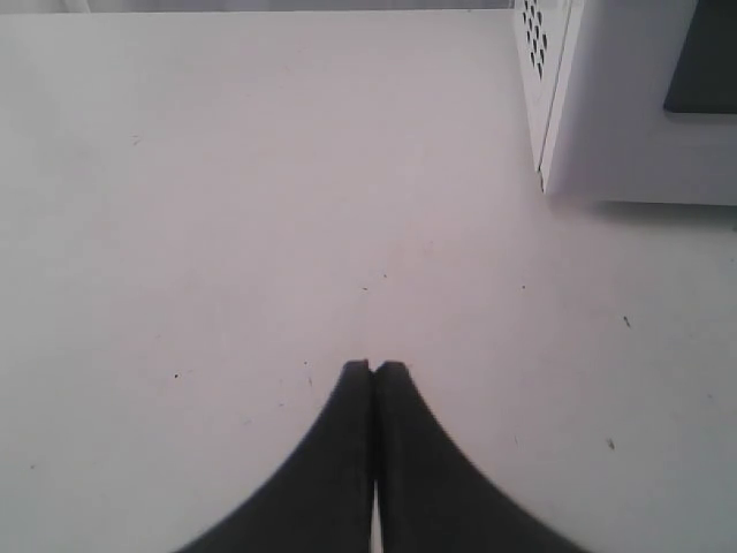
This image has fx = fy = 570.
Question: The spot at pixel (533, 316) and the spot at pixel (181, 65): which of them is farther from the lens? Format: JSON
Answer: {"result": "spot at pixel (181, 65)"}

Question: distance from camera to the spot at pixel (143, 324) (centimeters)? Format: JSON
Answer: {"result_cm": 30.1}

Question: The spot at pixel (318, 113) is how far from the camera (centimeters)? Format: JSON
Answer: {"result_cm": 48.1}

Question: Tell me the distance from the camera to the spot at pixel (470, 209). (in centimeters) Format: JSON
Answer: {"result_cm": 37.3}

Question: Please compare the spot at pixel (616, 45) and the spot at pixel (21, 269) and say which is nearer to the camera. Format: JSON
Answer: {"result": "spot at pixel (616, 45)"}

